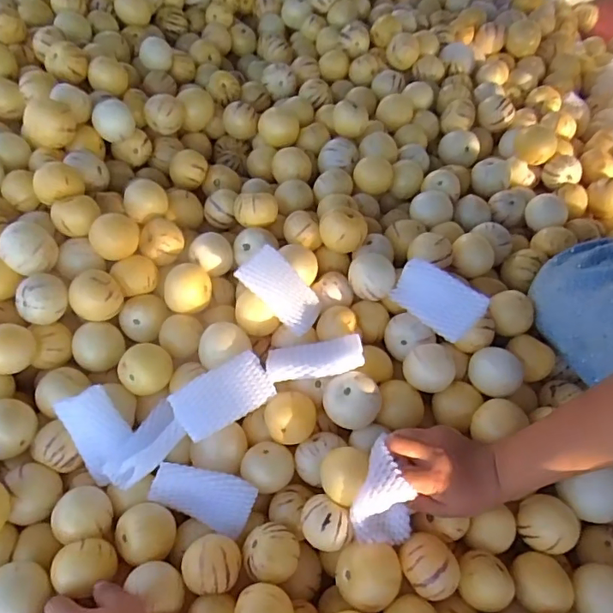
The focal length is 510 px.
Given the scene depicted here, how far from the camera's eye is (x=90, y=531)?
0.48 m

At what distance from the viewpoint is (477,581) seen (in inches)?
18.22

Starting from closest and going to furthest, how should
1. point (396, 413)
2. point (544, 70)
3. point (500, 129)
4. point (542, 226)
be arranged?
1. point (396, 413)
2. point (542, 226)
3. point (500, 129)
4. point (544, 70)

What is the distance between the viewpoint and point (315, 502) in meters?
0.48

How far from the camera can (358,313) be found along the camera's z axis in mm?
614

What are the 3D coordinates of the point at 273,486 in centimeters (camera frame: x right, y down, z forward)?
(-3.3, 18.5, 51.8)

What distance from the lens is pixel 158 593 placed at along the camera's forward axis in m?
0.44

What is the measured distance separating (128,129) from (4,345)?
0.32 m

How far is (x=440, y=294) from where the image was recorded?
57.0 cm

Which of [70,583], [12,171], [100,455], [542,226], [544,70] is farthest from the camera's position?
[544,70]

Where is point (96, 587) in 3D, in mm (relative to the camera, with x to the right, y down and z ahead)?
(-185, 248, 440)

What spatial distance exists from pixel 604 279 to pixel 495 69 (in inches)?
20.79

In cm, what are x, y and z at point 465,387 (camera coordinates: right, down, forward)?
(17.5, 8.9, 56.2)

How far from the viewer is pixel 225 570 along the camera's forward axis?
0.45 m

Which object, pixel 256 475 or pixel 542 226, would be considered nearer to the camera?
pixel 256 475

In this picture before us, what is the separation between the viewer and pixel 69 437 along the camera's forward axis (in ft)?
1.68

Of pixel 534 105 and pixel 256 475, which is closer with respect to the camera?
pixel 256 475

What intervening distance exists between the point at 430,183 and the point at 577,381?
1.060 feet

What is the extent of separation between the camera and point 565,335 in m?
0.57

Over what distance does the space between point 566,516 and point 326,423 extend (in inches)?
9.89

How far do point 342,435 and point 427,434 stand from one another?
0.10 meters

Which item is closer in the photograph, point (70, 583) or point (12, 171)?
point (70, 583)

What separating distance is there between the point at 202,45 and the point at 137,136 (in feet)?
0.90
